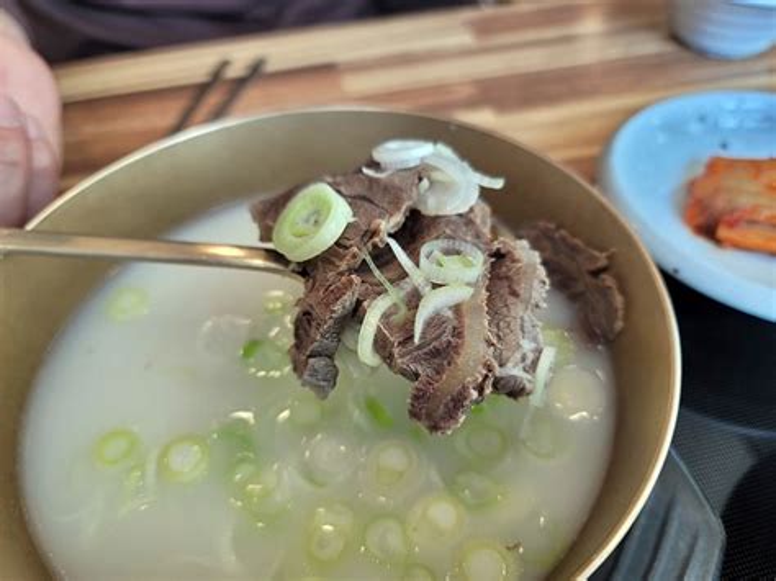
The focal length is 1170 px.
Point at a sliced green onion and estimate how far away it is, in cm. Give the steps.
Position in the image: (311, 223)
Edges: (280, 252), (339, 195)
Apparent span = √((339 − 280)² + (252 − 195)²) = 82 px
Real span ≈ 2.0 cm
Depth = focal length × real span / apparent span = 1170 × 2.0 / 82 = 28.5 cm
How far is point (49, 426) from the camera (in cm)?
30.3
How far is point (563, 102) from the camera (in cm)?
40.3
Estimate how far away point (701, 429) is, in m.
0.309
